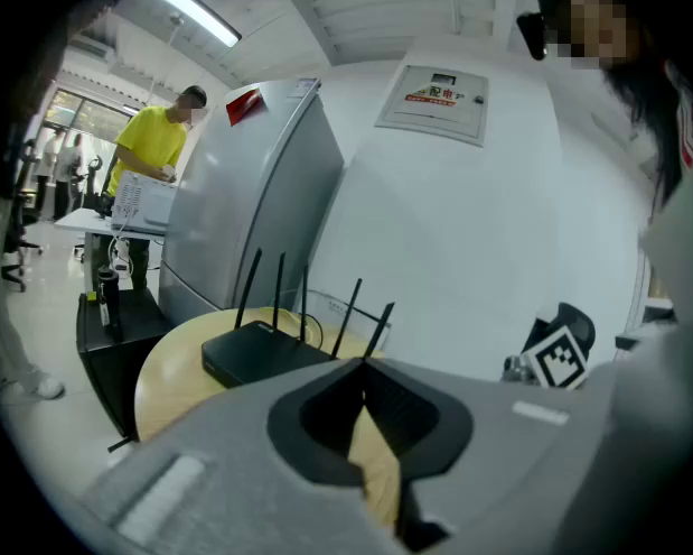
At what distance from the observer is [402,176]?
56.2 cm

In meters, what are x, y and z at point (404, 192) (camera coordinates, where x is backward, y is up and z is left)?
(-0.562, 0.315, -0.213)

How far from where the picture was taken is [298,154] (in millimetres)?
508

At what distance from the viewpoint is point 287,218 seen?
0.630m

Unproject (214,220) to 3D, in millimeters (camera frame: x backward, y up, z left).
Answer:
(-449, 180, 423)

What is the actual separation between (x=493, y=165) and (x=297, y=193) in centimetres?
76.4

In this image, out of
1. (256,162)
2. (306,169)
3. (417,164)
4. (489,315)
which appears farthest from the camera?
(306,169)

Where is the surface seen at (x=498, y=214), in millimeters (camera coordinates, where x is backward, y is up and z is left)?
(-434, 215, -520)

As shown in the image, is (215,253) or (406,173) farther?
(406,173)

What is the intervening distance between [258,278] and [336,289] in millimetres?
305

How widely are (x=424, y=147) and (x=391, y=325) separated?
702 millimetres

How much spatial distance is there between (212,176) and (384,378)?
72.9 centimetres

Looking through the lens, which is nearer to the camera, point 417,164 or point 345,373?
point 345,373

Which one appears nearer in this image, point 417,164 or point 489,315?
point 489,315

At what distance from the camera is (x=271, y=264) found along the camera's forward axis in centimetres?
65.7

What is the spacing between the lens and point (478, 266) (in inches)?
18.47

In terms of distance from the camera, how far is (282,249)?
2.270 feet

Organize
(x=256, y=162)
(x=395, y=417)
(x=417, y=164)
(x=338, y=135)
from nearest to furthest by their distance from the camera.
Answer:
(x=395, y=417)
(x=256, y=162)
(x=417, y=164)
(x=338, y=135)

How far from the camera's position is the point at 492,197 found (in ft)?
1.443

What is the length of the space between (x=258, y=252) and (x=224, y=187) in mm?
325

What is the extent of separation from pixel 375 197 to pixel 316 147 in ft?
1.060

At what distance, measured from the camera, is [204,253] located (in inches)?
18.28

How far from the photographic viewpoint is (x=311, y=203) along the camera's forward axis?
0.759 metres
